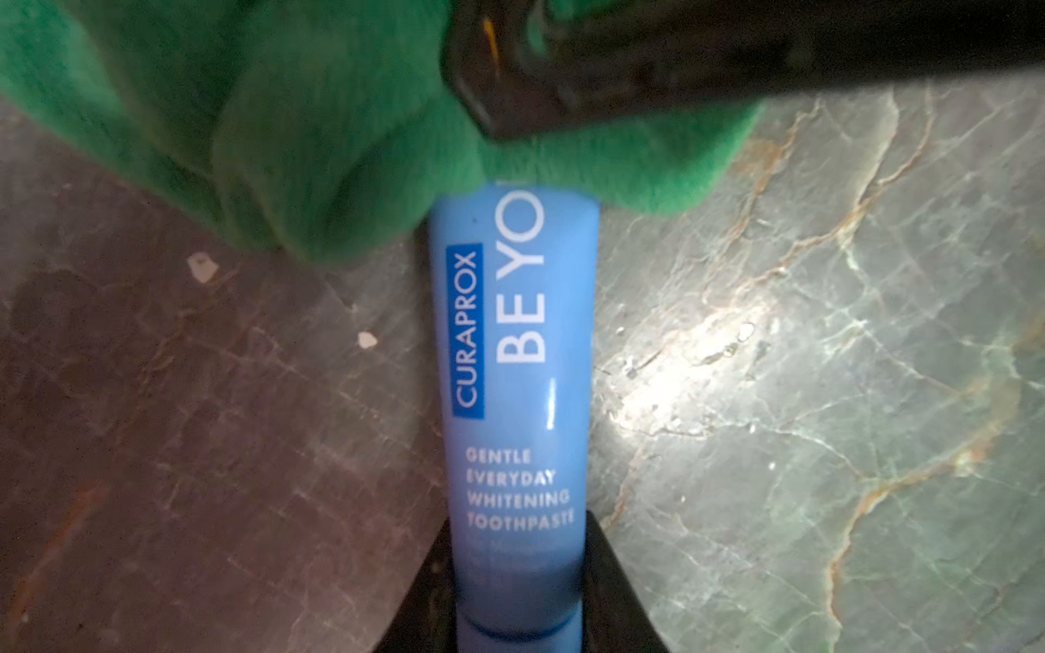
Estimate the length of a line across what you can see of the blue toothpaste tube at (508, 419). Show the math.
Physical size: about 3.0 cm
Opposite edges: (443, 419), (589, 419)
Size in the image = 589 - 443 = 146 px
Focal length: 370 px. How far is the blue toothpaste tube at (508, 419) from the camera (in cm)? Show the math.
Distance from the camera = focal length * physical size / size in the image = 370 * 3.0 / 146 = 7.6 cm
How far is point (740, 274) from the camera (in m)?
0.09
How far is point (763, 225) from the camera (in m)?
0.09
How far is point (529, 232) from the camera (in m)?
0.07
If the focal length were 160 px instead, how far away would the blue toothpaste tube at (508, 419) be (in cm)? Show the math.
Distance from the camera = focal length * physical size / size in the image = 160 * 3.0 / 146 = 3.3 cm
